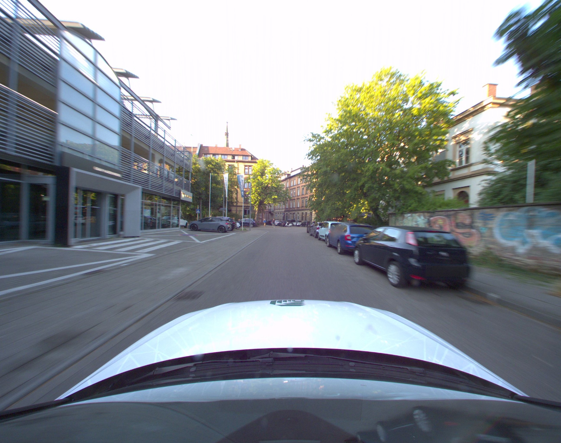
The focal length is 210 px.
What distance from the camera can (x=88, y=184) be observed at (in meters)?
9.35

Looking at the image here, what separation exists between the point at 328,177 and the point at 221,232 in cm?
1189

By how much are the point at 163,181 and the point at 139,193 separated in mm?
5903

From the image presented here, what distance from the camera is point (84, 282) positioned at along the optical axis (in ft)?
15.8

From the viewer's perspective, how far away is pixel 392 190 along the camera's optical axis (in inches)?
613

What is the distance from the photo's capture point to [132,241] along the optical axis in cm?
1119

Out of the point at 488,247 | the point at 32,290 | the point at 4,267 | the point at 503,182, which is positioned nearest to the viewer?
the point at 32,290

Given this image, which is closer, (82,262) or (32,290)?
(32,290)

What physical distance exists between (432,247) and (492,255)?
197 inches

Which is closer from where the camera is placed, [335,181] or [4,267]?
[4,267]

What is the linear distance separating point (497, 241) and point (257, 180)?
3593 cm

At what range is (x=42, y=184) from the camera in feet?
27.8

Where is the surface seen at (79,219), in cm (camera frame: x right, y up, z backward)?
(-938, 1, -962)

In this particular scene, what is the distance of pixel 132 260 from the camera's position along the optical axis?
7.24 meters

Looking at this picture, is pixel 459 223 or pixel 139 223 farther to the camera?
pixel 139 223

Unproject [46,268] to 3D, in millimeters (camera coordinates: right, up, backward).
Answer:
(-6356, -1272, -5616)

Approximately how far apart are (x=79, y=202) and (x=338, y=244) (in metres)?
12.1

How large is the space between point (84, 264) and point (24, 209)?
499cm

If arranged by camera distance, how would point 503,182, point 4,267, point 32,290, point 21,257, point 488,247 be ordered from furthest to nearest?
point 503,182 → point 488,247 → point 21,257 → point 4,267 → point 32,290

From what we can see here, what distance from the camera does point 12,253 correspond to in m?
6.73

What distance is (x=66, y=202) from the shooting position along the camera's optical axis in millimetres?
8205

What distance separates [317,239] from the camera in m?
17.5

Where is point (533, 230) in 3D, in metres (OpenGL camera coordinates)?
(7.55, -0.29, -6.36)
